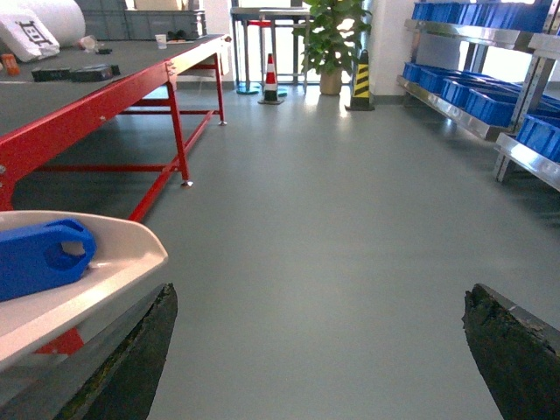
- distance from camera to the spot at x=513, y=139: 218 centimeters
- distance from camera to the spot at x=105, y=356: 7 centimeters
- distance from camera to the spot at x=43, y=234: 25 centimeters
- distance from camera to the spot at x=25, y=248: 25 centimeters
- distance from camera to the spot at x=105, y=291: 24 centimeters
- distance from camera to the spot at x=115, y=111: 135 centimeters
